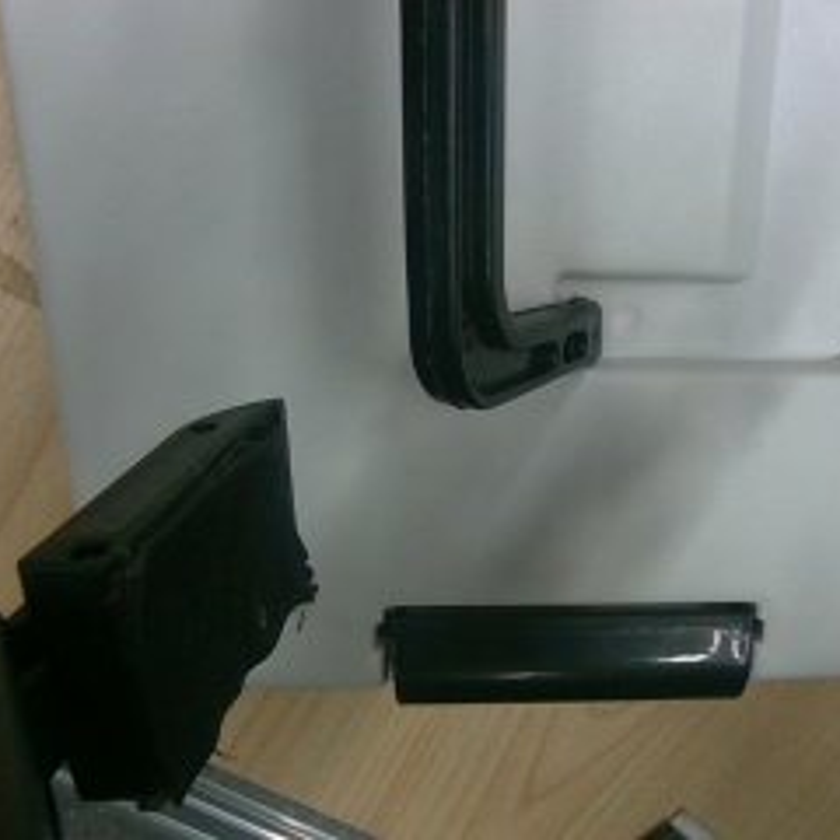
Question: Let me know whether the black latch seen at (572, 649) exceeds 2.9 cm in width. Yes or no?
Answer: No

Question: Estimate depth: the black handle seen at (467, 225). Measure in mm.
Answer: 84

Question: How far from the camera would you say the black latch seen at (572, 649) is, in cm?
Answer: 14.0

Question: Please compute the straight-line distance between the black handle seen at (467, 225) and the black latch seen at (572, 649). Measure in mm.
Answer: 86

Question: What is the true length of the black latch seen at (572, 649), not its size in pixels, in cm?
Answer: 6.8

